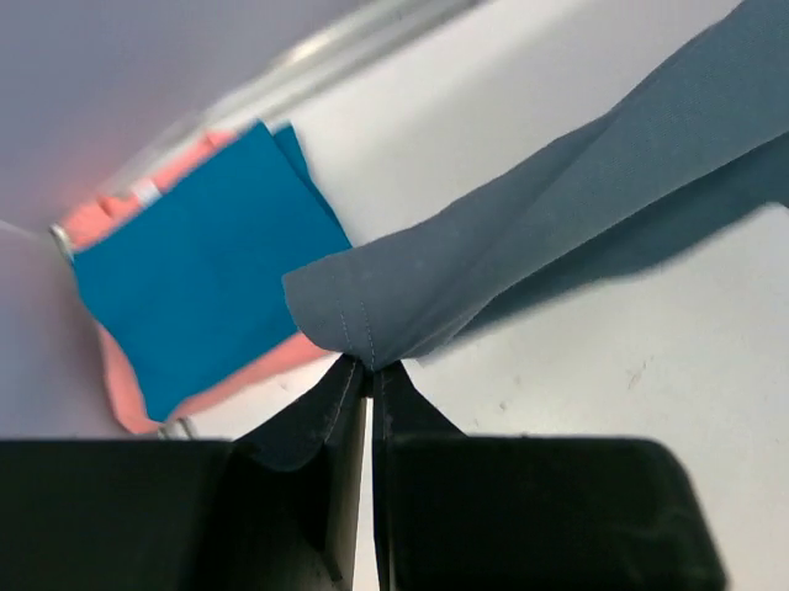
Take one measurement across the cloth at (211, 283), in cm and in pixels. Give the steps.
Physical span ≈ 19.4 cm
Opposite edges: (170, 192), (255, 381)
Span in the image = √((255 - 170)² + (381 - 192)²) = 207 px
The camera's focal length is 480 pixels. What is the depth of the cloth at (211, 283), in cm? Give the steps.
Depth = focal length · physical span / span in the image = 480 · 19.4 / 207 = 45.0 cm
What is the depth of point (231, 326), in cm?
42.3
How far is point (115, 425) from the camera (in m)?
0.471
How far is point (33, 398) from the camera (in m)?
0.399
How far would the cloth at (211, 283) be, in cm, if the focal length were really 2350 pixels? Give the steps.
Depth = focal length · physical span / span in the image = 2350 · 19.4 / 207 = 220.2 cm
